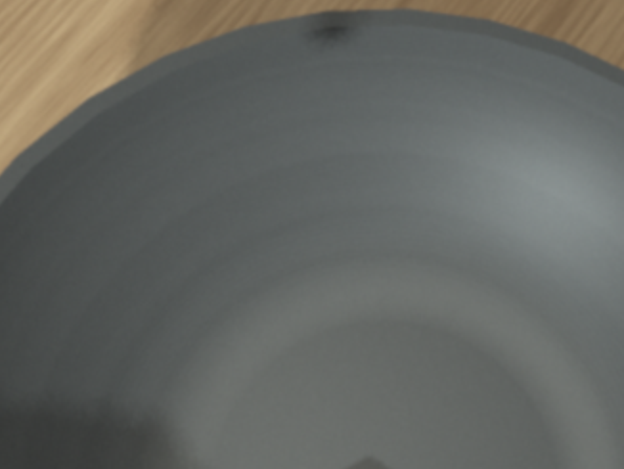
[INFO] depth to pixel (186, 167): 6.5 inches
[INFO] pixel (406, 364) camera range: 6.9 inches
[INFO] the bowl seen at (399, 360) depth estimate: 6.9 inches
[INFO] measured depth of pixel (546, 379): 6.9 inches
